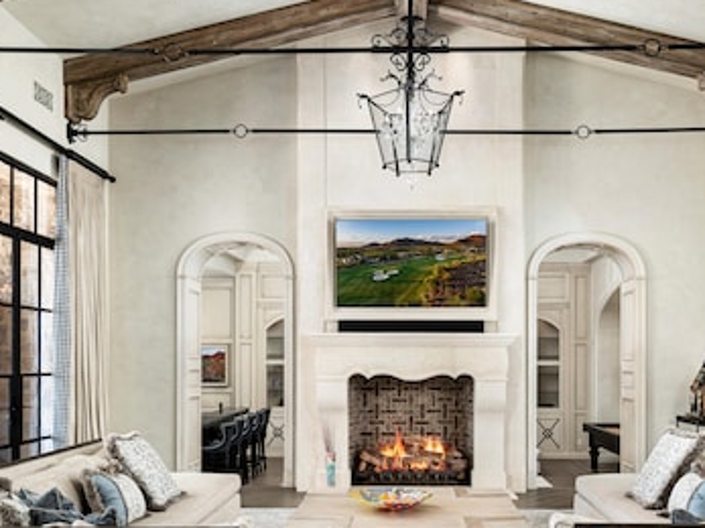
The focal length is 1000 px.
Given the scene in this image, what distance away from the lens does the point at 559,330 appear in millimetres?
13546

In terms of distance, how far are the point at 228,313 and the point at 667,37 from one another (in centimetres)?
706

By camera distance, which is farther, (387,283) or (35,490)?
(387,283)

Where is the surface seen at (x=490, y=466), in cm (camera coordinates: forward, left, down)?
(974, -136, 198)

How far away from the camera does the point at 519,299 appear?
9.85m

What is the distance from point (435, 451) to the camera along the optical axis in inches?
397

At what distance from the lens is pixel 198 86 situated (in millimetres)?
10568

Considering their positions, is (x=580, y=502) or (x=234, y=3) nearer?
(x=580, y=502)

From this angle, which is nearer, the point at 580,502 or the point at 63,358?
the point at 580,502

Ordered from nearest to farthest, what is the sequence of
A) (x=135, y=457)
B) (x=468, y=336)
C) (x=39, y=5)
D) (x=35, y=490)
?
1. (x=35, y=490)
2. (x=135, y=457)
3. (x=39, y=5)
4. (x=468, y=336)

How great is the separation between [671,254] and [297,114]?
407 centimetres

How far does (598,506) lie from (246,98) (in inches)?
230

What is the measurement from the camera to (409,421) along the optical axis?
10.3m

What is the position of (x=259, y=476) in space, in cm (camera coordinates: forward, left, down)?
(1136, 105, 239)

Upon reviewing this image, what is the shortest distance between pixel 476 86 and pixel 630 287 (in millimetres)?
2645

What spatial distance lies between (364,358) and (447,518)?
3.96m

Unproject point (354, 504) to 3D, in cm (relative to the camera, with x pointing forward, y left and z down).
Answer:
(628, -2, 151)

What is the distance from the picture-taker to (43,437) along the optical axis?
8702mm

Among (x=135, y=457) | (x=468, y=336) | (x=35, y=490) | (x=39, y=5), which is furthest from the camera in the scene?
(x=468, y=336)

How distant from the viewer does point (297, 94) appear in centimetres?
1022

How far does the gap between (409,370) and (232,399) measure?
177 inches

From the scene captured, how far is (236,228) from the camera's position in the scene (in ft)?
34.1

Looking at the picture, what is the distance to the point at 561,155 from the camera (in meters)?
10.2
